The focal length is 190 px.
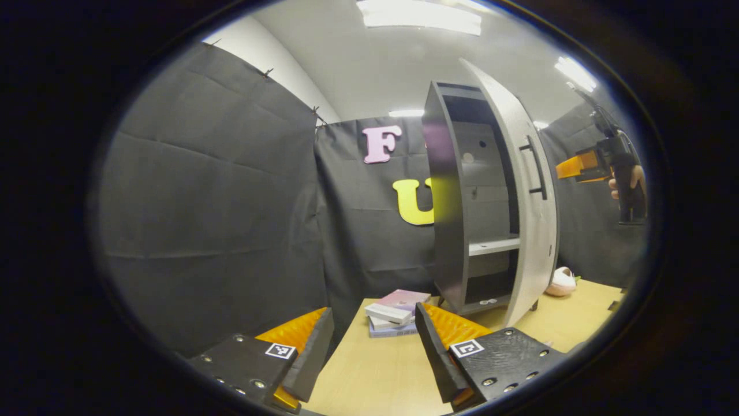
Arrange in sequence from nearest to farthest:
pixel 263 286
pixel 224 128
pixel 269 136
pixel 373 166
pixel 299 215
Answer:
pixel 224 128
pixel 263 286
pixel 269 136
pixel 299 215
pixel 373 166

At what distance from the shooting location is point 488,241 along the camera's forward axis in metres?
0.564

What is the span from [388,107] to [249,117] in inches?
108.71

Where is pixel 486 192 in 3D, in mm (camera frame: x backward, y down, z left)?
(-719, -86, -542)

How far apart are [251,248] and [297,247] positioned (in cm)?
31.2

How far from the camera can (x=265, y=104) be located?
738mm

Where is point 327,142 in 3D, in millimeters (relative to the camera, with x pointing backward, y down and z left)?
(-1293, -577, 318)

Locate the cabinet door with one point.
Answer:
[534,190]

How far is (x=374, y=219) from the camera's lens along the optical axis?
1098mm

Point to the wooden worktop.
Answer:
(375, 375)

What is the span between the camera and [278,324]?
2.104 feet

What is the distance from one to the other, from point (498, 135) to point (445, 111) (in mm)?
463

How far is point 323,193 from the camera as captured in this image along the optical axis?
3.809 feet

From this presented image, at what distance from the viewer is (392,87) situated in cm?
218.0

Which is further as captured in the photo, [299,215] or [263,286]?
[299,215]

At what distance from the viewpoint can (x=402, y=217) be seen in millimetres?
1087

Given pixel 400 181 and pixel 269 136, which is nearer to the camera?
pixel 269 136

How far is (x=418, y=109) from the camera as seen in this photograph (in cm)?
275.8

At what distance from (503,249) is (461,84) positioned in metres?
0.691
